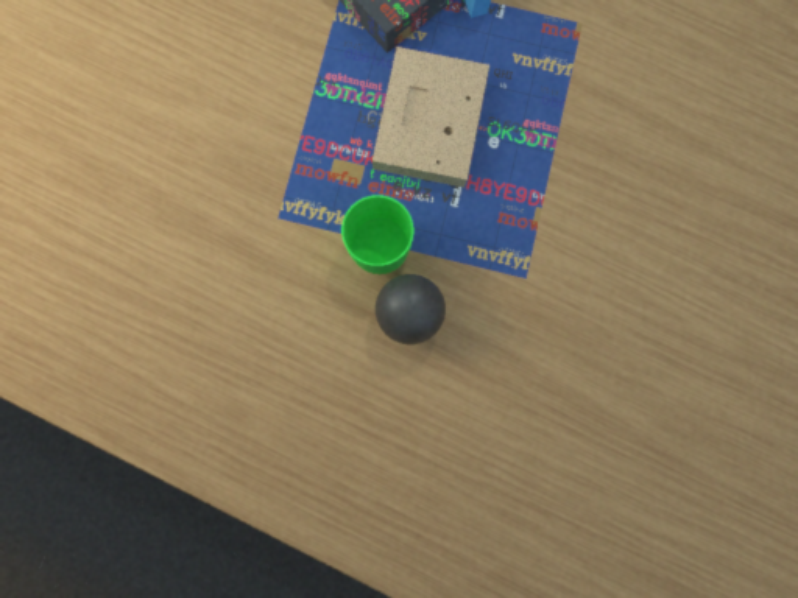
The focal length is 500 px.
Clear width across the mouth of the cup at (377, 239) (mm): 61 millimetres
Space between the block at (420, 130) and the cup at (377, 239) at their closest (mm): 46 millimetres
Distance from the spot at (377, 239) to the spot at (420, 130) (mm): 116 millimetres
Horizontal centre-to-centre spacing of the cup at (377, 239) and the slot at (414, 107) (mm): 141 millimetres
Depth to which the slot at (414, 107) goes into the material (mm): 4 millimetres
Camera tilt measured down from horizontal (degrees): 84°
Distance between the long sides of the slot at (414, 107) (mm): 19 millimetres
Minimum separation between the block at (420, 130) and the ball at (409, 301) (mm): 106 millimetres
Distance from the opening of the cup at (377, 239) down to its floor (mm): 61 millimetres
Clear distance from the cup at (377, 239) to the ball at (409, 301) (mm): 10 millimetres
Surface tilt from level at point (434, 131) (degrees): 0°
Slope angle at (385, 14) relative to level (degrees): 1°
